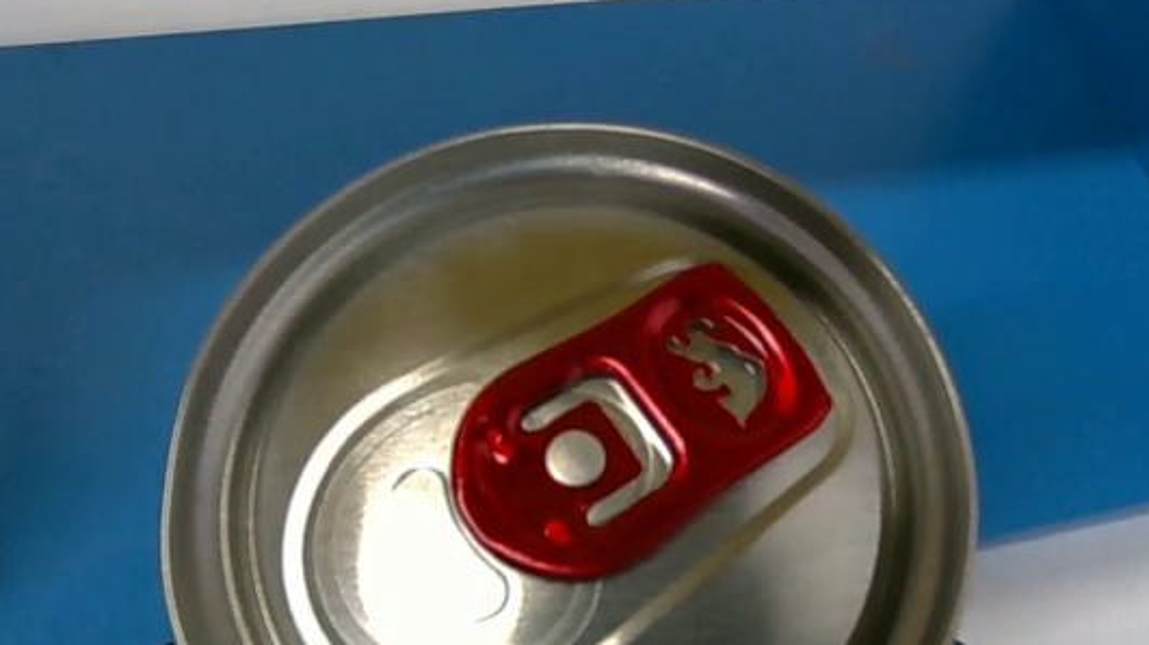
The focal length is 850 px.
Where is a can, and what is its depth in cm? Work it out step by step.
Position in the image: (570, 494)
Opposite edges: (165, 514), (974, 514)
Size in the image = 974 − 165 = 809 px
Actual size ≈ 7.2 cm
Distance = focal length × actual size ÷ size in the image = 850 × 7.2 ÷ 809 = 7.6 cm
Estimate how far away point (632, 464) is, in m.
0.077
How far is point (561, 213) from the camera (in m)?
0.086
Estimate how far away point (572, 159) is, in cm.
8.5
